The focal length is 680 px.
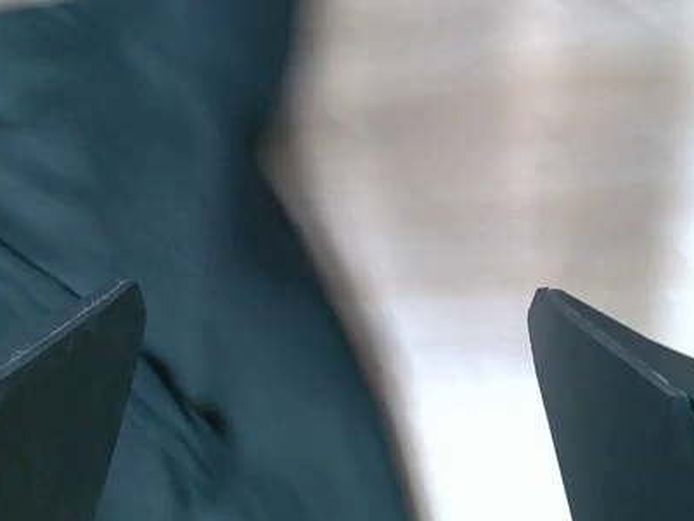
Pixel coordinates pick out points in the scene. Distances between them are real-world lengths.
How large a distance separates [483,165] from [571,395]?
0.193ft

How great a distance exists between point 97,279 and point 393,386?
0.320 ft

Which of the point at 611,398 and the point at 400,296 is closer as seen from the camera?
the point at 611,398

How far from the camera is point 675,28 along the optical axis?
0.137 metres

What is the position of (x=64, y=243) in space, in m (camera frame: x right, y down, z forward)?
(-0.089, -0.006, 0.212)

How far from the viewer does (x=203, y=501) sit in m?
0.217

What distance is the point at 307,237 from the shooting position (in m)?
0.181

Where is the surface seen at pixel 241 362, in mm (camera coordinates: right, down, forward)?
(-30, 29, 197)

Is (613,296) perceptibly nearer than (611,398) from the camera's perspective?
No

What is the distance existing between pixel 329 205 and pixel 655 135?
78mm

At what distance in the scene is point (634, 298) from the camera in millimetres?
155

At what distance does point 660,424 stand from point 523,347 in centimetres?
7.8

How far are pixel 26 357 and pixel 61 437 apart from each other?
1.8 centimetres

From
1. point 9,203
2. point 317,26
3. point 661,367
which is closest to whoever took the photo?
point 661,367

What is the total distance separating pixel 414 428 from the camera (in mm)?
185

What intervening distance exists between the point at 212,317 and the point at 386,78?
8.5 cm

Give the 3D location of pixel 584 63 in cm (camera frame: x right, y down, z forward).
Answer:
(5.2, -4.3, 14.5)

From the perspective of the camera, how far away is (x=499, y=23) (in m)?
0.149

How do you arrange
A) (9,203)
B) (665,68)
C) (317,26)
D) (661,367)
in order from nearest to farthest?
(661,367) < (665,68) < (317,26) < (9,203)

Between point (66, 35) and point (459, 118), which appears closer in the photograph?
point (459, 118)

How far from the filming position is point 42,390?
102 millimetres

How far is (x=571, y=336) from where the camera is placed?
0.123 meters

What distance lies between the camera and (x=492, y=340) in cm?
17.0
